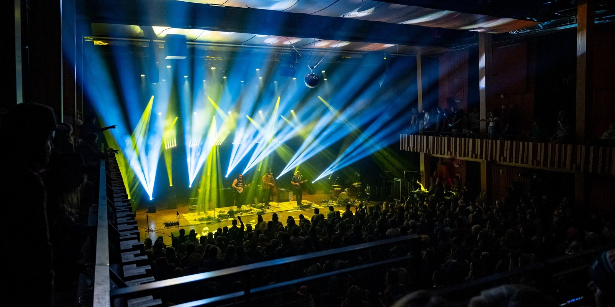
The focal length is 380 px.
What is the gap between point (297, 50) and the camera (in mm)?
13102

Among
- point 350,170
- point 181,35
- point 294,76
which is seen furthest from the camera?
point 350,170

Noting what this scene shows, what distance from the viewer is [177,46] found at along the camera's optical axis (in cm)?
880

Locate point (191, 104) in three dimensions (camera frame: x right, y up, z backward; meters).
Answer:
(-4.34, 1.84, -14.23)

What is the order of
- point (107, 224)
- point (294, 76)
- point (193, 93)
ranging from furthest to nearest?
point (193, 93), point (294, 76), point (107, 224)

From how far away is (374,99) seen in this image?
1673 cm

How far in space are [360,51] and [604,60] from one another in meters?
7.13

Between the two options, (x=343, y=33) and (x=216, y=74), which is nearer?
(x=343, y=33)

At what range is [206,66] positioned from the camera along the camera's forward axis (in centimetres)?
1363

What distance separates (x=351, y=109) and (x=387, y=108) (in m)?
1.56

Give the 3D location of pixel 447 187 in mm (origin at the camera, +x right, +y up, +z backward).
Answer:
(4941, -1186, -13461)

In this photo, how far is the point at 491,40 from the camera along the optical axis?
1199cm

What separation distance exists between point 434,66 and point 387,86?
206 centimetres

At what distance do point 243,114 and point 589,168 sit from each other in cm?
1147

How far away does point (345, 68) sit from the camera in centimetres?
1611

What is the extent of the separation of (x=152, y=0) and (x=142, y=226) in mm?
7161

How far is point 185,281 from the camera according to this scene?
163cm

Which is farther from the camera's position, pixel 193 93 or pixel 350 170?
pixel 350 170

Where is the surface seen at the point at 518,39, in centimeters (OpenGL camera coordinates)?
(673, 364, -1218)

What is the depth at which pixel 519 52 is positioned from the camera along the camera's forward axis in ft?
40.3

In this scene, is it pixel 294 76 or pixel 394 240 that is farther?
pixel 294 76

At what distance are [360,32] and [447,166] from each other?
24.6 feet

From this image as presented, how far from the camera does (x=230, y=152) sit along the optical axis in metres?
15.6
